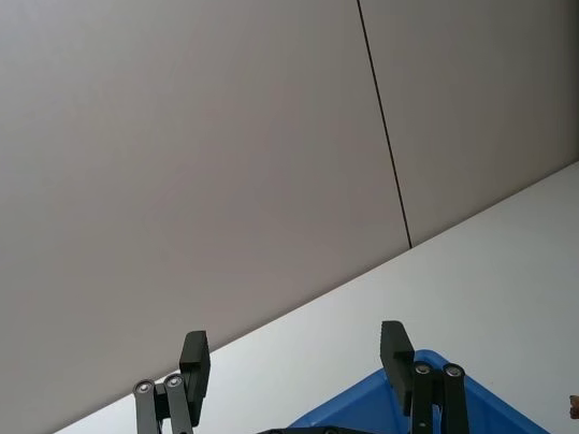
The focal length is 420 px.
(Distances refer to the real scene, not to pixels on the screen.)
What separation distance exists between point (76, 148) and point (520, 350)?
0.521 m

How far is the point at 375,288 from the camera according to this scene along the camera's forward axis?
61.8 centimetres

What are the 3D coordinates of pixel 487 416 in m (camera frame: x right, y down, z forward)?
(0.146, 0.148, 0.325)

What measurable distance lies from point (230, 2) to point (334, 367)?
45.1cm

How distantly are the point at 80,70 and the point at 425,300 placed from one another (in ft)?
1.647

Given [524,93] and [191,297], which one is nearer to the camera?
[191,297]

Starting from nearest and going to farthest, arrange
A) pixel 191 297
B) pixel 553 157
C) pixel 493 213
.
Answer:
pixel 191 297 < pixel 493 213 < pixel 553 157

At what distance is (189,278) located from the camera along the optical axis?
0.554 metres

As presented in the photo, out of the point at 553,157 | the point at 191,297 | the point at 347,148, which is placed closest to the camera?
the point at 191,297

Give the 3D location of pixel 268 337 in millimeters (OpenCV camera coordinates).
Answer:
(-29, 162, 575)

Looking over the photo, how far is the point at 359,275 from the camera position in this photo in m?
0.676

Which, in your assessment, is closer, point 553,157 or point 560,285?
point 560,285

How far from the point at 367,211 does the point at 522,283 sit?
22.5 cm

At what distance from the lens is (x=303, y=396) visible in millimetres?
464

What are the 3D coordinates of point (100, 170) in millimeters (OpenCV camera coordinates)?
(-220, -54, 480)

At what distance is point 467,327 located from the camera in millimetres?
496

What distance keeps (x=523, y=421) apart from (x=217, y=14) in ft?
1.640

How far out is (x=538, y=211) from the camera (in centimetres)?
69.6

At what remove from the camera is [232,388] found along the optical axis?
50.3 cm

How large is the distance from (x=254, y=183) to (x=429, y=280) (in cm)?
27.7

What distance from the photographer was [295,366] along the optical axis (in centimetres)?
50.9

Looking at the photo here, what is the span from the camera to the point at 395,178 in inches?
26.26
